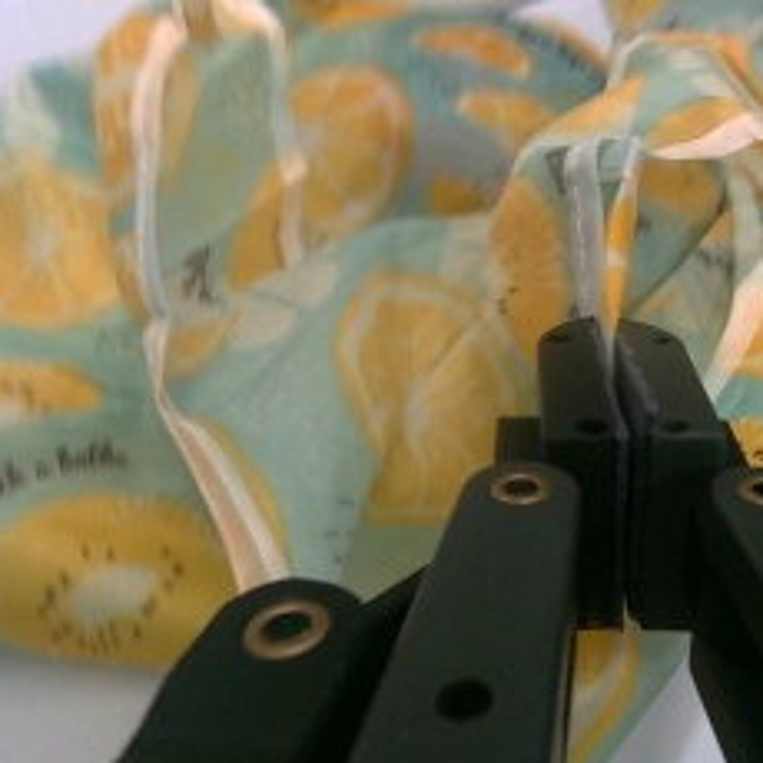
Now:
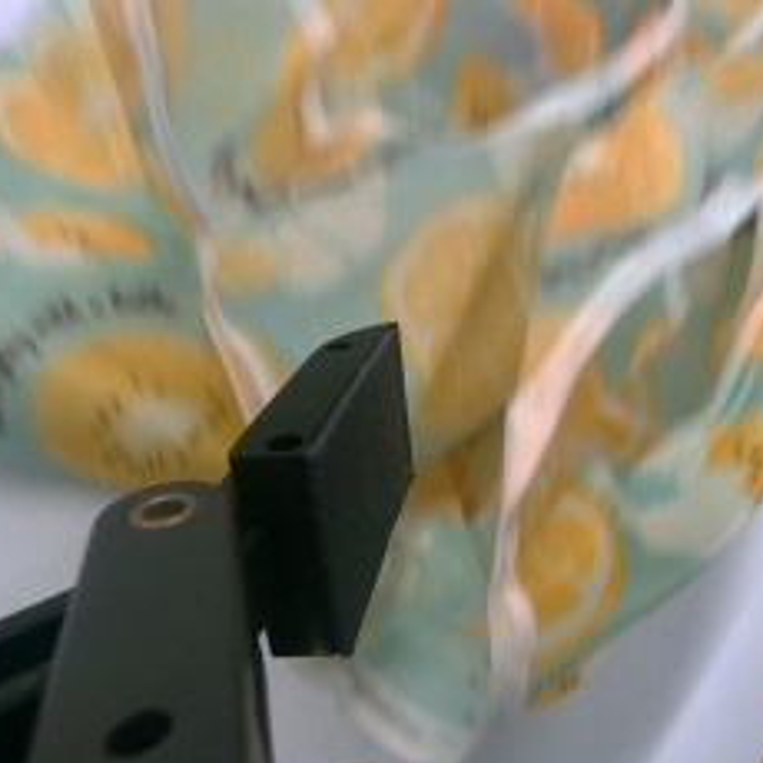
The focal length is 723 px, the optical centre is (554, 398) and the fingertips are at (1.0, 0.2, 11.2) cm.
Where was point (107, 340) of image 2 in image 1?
[54, 506]
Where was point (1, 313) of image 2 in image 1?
out of view
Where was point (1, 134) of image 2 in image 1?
out of view
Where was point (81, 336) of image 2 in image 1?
[25, 505]
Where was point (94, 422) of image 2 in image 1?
[40, 601]
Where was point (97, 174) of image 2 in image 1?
[44, 318]
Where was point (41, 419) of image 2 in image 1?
out of view
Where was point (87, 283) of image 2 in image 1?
[33, 445]
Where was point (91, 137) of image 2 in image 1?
[36, 277]
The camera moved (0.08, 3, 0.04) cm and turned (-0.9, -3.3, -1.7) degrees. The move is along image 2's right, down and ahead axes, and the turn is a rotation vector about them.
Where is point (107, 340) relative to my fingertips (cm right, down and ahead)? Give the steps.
Match in image 1: (54, 506)
Lens distortion: small
With the camera's turn undone = (54, 506) rotated by (0.9, 3.3, 1.7) degrees = (112, 477)
Parallax in y = 477 - 340 = 137 px
Pixels from centre = 477 - 398 = 79 px
Depth = (focal length * move down - pixels from centre * move ahead) / parallax = (723 * 3 - 79 * 0.04) / 137 = (2169 - 3.16) / 137 = 2165.84 / 137 = 15.8 cm
Right of the camera = (x - centre x) * depth / focal length = (107 - 554) * 15.8 / 723 = -9.8 cm
Down from the camera = (y - centre y) * depth / focal length = (340 - 398) * 15.8 / 723 = -1.3 cm
Offset = (right, down, depth) - fingertips = (-9.8, -1.3, 15.8) - (1.0, 0.2, 11.2) = (-10.8, -1.5, 4.6) cm
Would the fingertips close on that exact spot? no
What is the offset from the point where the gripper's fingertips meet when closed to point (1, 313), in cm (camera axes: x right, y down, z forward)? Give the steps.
Match in image 1: out of view, so can't triangulate
Depth by eye ~ 14.9 cm
Right of the camera = (x - centre x) * depth / focal length = (1 - 554) * 14.9 / 723 = -11.4 cm
Down from the camera = (y - centre y) * depth / focal length = (313 - 398) * 14.9 / 723 = -1.8 cm
Offset = (right, down, depth) - fingertips = (-11.4, -1.8, 14.9) - (1.0, 0.2, 11.2) = (-12.4, -2.0, 3.7) cm
Would the fingertips close on that exact spot? no
